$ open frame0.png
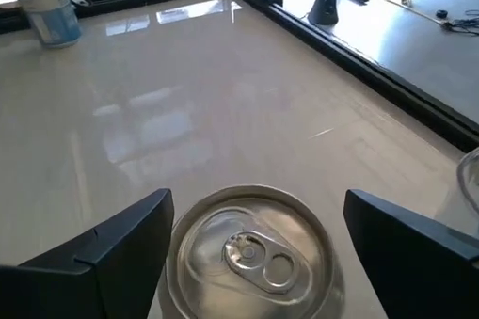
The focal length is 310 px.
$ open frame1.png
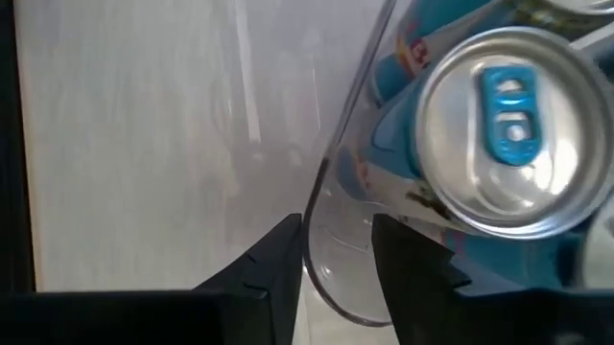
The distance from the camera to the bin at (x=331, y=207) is 21 centimetres.
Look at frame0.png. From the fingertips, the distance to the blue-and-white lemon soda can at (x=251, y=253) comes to 13 centimetres.
